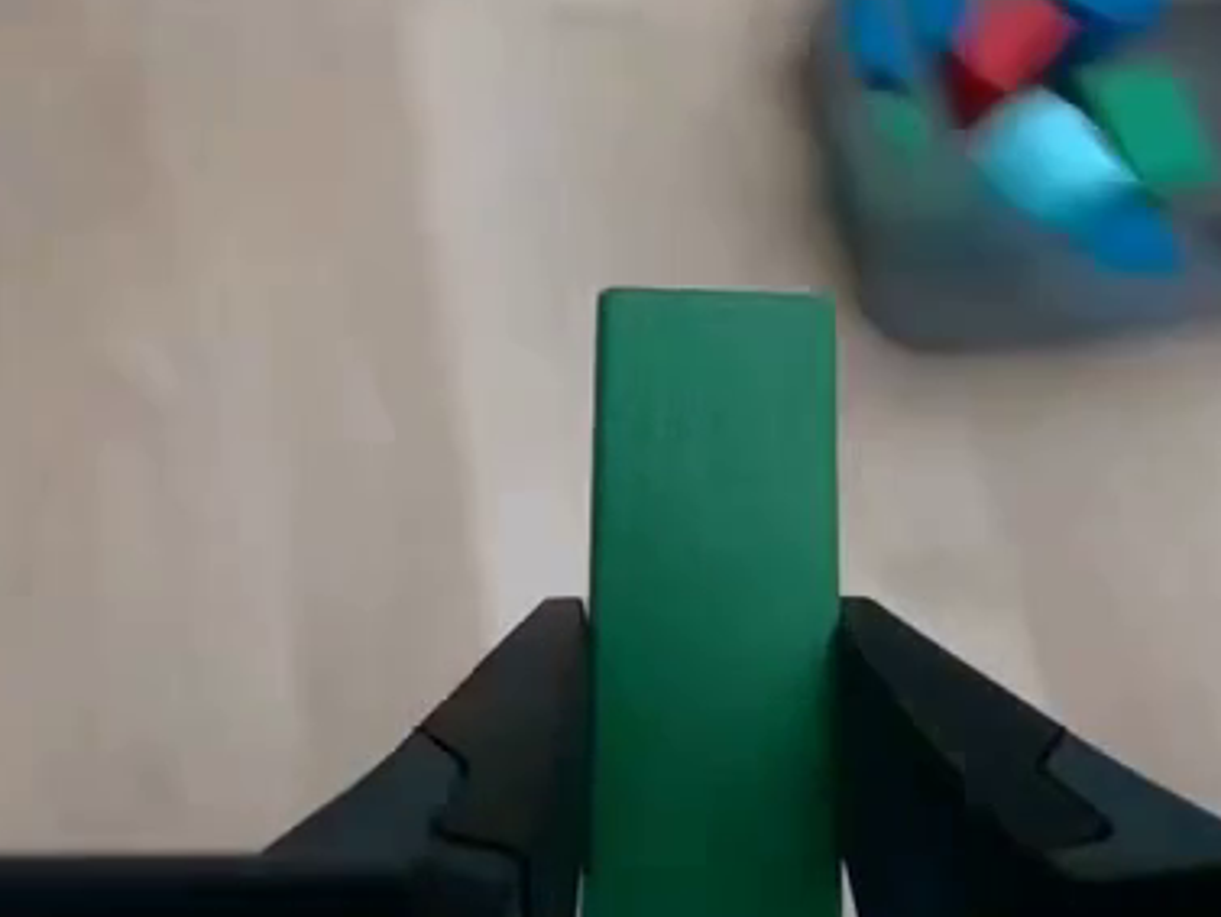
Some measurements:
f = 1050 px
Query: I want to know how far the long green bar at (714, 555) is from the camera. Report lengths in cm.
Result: Maybe 9.5cm.
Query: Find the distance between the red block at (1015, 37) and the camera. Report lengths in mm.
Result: The red block at (1015, 37) sits about 302mm away.
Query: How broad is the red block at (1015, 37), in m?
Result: Somewhere near 0.022m.
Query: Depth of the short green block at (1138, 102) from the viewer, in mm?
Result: About 307mm from the camera.
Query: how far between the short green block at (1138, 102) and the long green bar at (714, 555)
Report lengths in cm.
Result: approx 28.2cm
